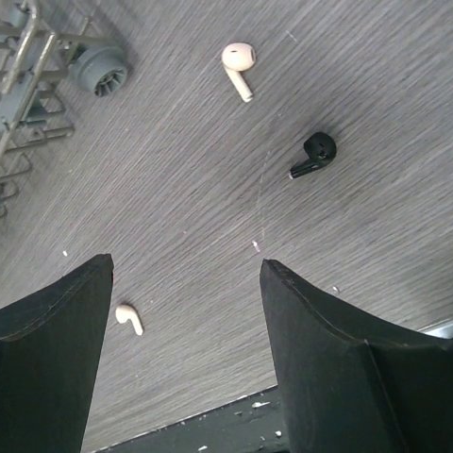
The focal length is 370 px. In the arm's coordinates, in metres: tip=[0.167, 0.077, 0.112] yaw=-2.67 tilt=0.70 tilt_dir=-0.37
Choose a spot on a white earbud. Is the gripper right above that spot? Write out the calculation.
White earbud: pixel (127, 318)
Spot straight below the gripper: (267, 204)
Error right in the picture ≈ -0.112 m
Error up in the picture ≈ -0.120 m
Picture right, in the arm's axes = (cos(yaw), sin(yaw)) = (cos(-2.67), sin(-2.67)) = (-0.891, -0.454)
Picture up, in the arm's axes = (-sin(yaw), cos(yaw)) = (0.454, -0.891)
Move = error right × picture right + error up × picture up = -0.112 × (-0.891, -0.454) + (-0.120) × (0.454, -0.891) = (0.045, 0.158) m
Goal = tip + move = (0.167, 0.077) + (0.045, 0.158) = (0.212, 0.235) m
Length of the move = √(0.045² + 0.158²) = 0.164 m
Lined up (within 0.02 m)? 0.164 ≥ 0.02, so no
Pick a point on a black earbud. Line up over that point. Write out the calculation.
Black earbud: pixel (313, 156)
Spot straight below the gripper: (267, 204)
Error right in the picture ≈ 0.027 m
Error up in the picture ≈ 0.033 m
Picture right, in the arm's axes = (cos(yaw), sin(yaw)) = (cos(-2.67), sin(-2.67)) = (-0.891, -0.454)
Picture up, in the arm's axes = (-sin(yaw), cos(yaw)) = (0.454, -0.891)
Move = error right × picture right + error up × picture up = 0.027 × (-0.891, -0.454) + 0.033 × (0.454, -0.891) = (-0.009, -0.042) m
Goal = tip + move = (0.167, 0.077) + (-0.009, -0.042) = (0.158, 0.035) m
Length of the move = √((-0.009)² + (-0.042)²) = 0.043 m
Lined up already (within 0.02 m)? 0.043 ≥ 0.02, so no
